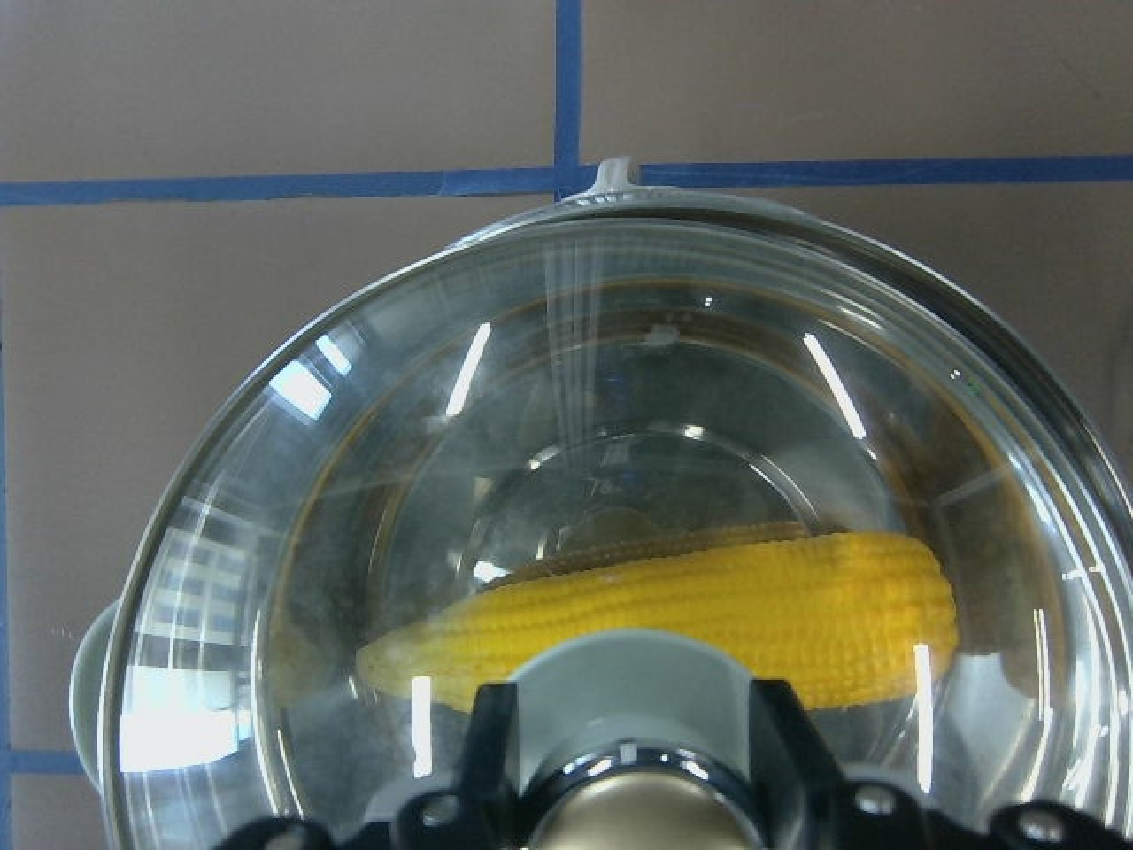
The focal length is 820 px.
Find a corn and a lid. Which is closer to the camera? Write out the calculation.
Corn: pixel (710, 620), depth ≈ 23.3 cm
Lid: pixel (585, 409), depth ≈ 27.2 cm
Compare the depths: 23.3 < 27.2
Closer to the camera: corn
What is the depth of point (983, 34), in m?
0.32
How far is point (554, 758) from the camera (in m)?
0.14
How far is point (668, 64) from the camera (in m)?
0.32
